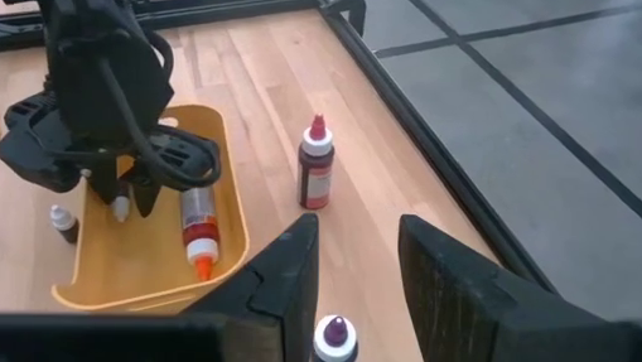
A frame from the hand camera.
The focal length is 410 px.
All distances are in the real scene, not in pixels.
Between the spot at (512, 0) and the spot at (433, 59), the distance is 969 mm.
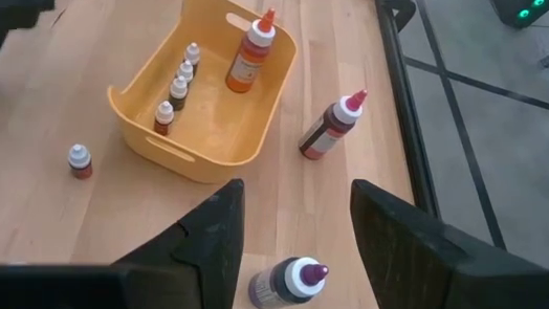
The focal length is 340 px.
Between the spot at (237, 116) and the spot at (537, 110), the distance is 2728 mm.
